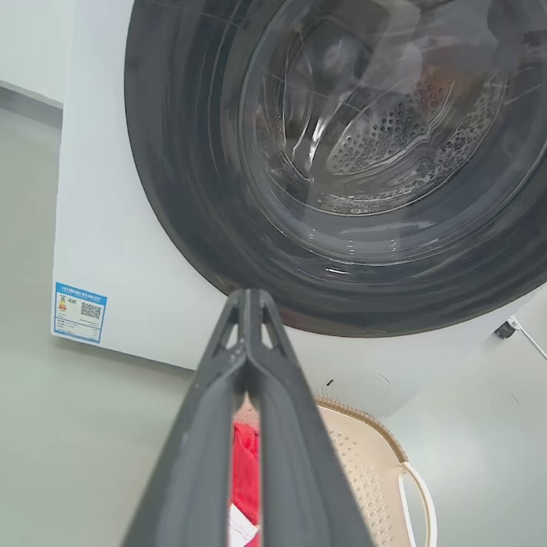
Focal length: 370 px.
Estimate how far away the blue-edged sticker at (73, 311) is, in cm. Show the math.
Real size ≈ 6.9 cm
Edge pixels: (54, 308), (103, 318)
Size in pixels = √((103 − 54)² + (318 − 308)²) = 50 px
Depth = focal length × real size ÷ size in pixels = 370 × 6.9 ÷ 50 = 51.1 cm
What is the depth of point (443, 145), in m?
0.391
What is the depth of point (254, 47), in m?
0.301
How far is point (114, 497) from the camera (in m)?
0.461
